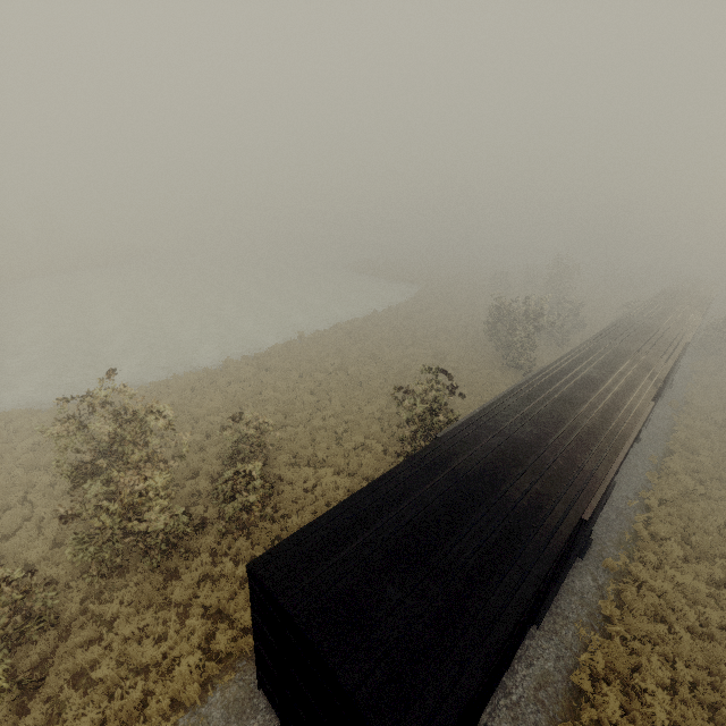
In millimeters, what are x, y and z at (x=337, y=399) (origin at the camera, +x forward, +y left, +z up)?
(21016, 1478, -2134)

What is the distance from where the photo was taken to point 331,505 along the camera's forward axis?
45.6 ft

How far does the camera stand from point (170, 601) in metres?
10.6

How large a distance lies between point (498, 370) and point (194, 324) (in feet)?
86.0

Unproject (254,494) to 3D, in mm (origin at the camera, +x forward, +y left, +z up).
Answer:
(12430, 3709, -4486)

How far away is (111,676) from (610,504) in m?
17.2

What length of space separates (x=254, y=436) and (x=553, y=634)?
11295 mm

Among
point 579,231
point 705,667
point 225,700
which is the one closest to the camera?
point 225,700

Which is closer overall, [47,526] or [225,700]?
[225,700]

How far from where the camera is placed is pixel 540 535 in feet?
22.2

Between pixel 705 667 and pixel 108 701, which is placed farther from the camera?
pixel 705 667

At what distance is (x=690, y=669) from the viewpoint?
9.48 meters

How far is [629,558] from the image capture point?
12.7 metres

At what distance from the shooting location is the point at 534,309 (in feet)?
83.7

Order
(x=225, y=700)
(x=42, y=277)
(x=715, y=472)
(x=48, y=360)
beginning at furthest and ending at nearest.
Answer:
(x=42, y=277) > (x=48, y=360) > (x=715, y=472) > (x=225, y=700)

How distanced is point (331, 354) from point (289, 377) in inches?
186

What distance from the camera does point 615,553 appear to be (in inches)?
497

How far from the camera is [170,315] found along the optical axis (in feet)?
114

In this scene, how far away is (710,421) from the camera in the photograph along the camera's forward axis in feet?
72.9

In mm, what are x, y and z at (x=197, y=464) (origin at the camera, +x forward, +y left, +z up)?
(15422, 7012, -4313)

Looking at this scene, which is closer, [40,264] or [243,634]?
[243,634]
